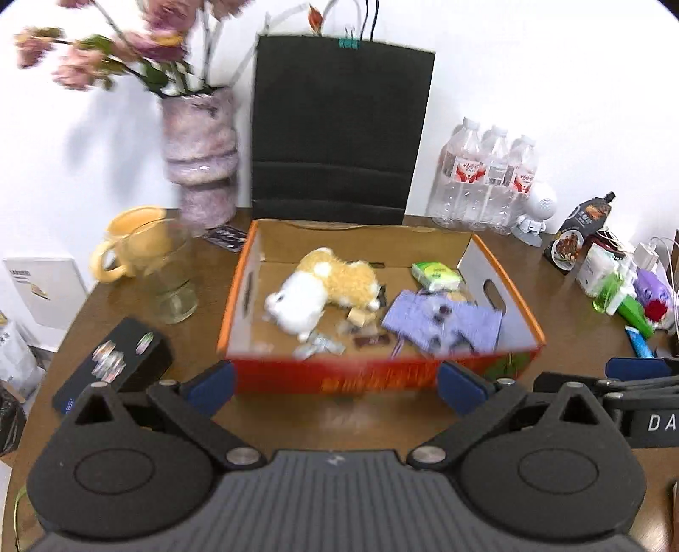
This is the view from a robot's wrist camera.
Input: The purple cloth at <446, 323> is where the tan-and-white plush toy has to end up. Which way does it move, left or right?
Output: Right.
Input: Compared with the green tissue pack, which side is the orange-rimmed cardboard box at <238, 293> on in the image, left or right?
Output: Left.
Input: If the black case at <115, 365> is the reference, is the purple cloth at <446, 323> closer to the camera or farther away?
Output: Farther.
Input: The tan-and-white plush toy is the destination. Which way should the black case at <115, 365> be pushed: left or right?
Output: Right.
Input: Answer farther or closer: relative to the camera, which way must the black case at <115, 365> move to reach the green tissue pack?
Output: Farther.
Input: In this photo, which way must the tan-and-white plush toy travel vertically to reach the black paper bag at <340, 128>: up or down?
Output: Up.
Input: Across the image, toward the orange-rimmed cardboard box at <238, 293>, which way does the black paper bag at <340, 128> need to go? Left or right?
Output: Left.
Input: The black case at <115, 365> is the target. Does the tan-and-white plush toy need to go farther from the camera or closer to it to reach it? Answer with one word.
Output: Closer.
